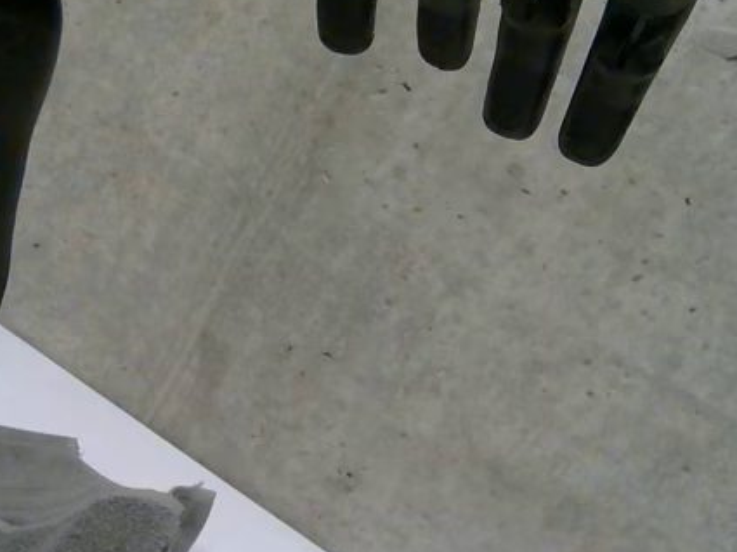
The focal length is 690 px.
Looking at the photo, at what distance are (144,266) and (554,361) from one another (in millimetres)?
414

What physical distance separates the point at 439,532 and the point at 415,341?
180 millimetres

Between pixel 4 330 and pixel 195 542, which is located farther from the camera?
pixel 4 330

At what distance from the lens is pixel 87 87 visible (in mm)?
714

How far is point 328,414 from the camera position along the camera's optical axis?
0.658 meters

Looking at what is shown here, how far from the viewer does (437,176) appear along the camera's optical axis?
64.1 centimetres

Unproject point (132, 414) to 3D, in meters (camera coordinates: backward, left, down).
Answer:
(-0.699, 0.249, 0.146)

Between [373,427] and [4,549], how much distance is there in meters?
0.347

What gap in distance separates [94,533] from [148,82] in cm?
47.9

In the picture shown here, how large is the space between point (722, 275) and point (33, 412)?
62.2 cm

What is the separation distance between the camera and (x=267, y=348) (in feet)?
2.203

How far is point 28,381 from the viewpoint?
0.659 meters

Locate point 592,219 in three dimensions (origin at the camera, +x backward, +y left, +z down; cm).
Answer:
(-61.4, -19.4, -4.9)

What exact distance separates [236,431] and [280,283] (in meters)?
0.156

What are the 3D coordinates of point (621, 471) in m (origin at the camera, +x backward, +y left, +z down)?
(-0.606, -0.220, 0.170)

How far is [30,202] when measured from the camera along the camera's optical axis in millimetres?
728

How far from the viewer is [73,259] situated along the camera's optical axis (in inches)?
28.19

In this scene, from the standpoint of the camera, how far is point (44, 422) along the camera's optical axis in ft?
1.981

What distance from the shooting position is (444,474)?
63.5 centimetres
